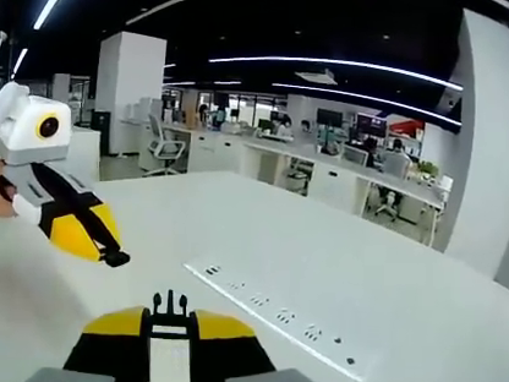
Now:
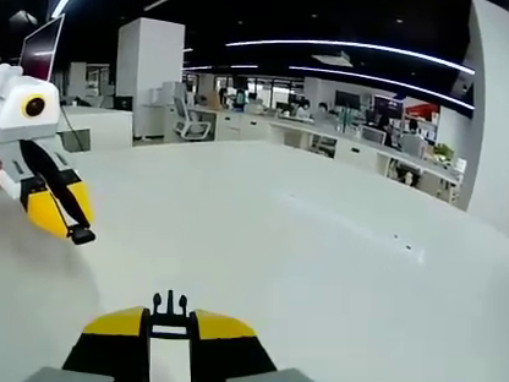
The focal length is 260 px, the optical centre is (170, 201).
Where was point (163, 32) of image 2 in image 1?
[144, 47]
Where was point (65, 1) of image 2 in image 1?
[47, 12]
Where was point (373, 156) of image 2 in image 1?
[353, 179]
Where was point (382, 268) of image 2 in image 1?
out of view
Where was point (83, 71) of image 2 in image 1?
[67, 83]
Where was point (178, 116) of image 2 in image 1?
[153, 135]
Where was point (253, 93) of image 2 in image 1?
[236, 110]
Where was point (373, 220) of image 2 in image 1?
[317, 309]
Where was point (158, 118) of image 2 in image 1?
[134, 135]
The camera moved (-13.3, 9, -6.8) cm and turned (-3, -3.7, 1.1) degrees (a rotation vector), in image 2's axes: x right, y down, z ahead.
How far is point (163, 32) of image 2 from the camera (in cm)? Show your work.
Match in image 1: (144, 47)
Lens distortion: too large to triangulate
Estimated depth ~ 428.9 cm
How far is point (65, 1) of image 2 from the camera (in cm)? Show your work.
Match in image 1: (47, 12)
Lens distortion: too large to triangulate
Estimated depth ~ 291.7 cm
